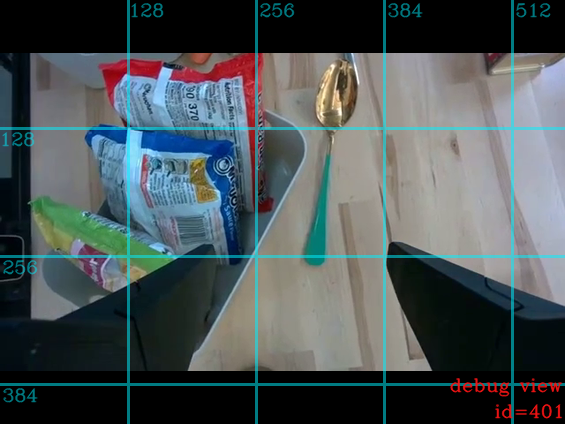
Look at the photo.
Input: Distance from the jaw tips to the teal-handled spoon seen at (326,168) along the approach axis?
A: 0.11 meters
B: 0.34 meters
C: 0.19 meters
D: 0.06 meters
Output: C
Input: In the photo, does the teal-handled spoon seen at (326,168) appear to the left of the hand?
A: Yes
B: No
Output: B
